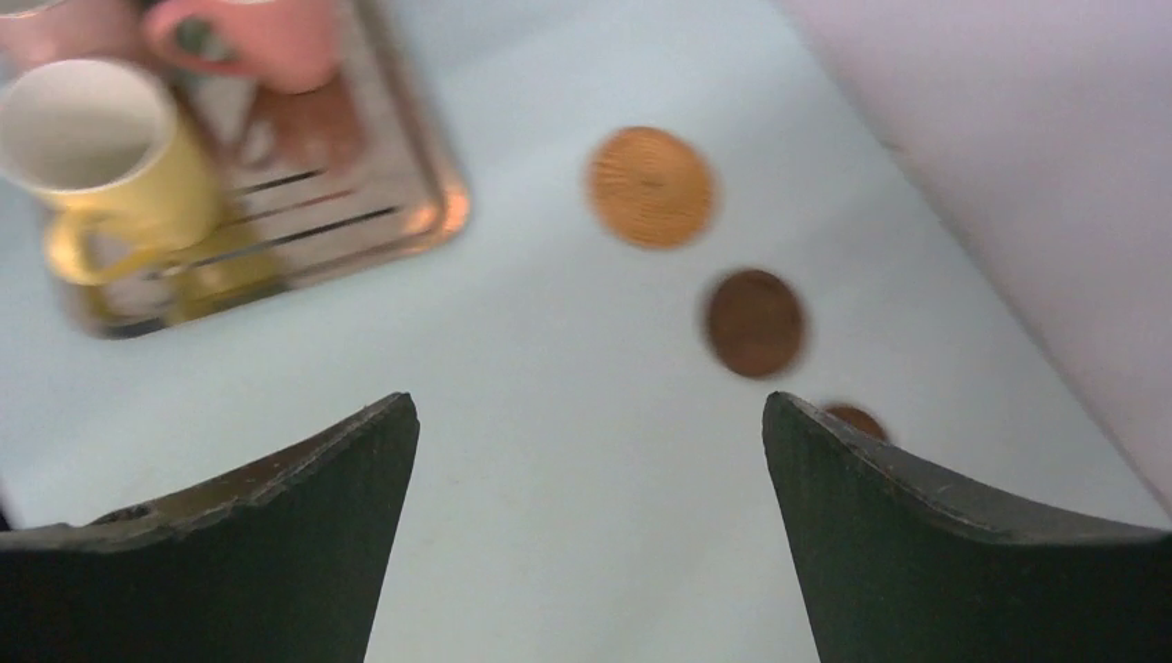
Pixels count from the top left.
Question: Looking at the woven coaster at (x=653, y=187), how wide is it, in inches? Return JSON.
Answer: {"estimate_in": 4.2}

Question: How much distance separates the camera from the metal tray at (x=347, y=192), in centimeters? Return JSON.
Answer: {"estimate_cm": 43.3}

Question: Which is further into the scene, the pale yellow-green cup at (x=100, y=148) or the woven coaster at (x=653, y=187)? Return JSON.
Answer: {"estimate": "woven coaster"}

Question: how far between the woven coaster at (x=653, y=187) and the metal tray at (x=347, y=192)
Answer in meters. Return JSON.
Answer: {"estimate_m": 0.234}

